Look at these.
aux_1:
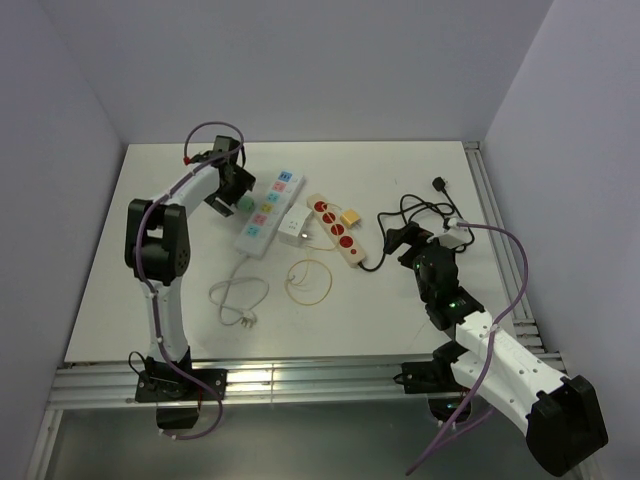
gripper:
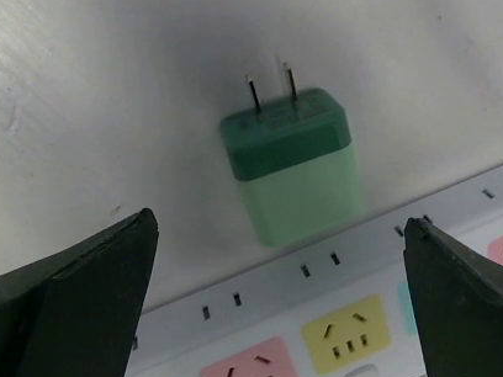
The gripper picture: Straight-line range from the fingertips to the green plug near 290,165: 2 centimeters.
